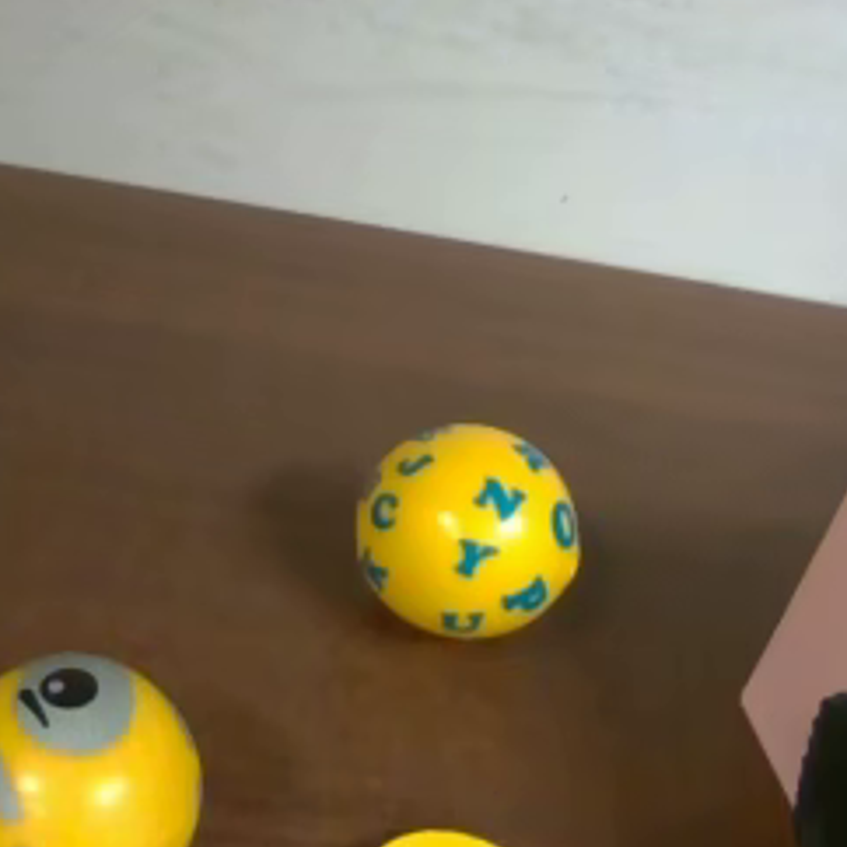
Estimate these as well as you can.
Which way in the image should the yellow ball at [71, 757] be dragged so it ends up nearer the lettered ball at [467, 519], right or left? right
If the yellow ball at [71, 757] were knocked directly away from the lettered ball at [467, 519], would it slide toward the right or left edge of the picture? left
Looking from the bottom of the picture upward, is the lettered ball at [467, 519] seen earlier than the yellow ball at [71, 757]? no
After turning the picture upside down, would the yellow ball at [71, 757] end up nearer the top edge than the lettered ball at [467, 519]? yes
